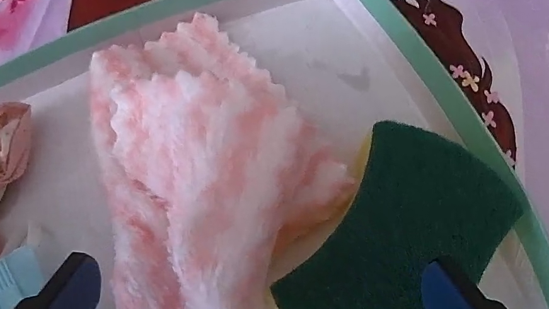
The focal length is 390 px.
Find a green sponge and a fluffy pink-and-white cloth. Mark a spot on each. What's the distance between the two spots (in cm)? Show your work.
Green sponge: pixel (427, 200), depth ≈ 13.7 cm
Fluffy pink-and-white cloth: pixel (213, 169), depth ≈ 12.1 cm
Gap across the image ≈ 8.0 cm
Depth gap = 13.7 - 12.1 = 1.6 cm
Total distance = sqrt(gap across the image^2 + depth gap^2) = sqrt(8.0^2 + 1.6^2) = 8.2 cm
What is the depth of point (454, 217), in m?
0.134
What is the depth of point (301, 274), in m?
0.127
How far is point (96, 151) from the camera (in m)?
0.182
